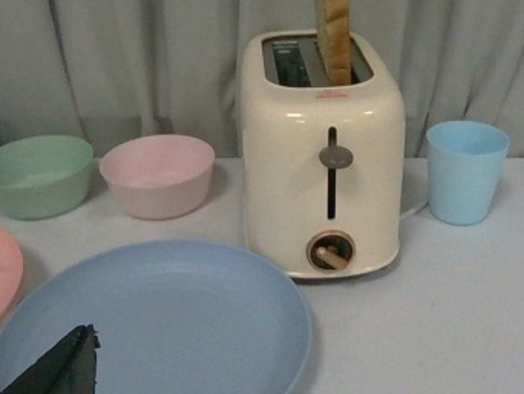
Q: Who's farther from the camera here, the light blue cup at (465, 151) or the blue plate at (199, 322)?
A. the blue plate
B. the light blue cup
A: B. the light blue cup
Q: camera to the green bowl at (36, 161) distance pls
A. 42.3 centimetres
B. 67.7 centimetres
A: B. 67.7 centimetres
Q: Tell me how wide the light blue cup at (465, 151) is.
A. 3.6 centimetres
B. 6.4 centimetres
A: B. 6.4 centimetres
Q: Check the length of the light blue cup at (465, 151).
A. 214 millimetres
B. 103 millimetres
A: B. 103 millimetres
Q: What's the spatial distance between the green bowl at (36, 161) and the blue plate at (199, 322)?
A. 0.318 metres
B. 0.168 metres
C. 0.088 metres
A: A. 0.318 metres
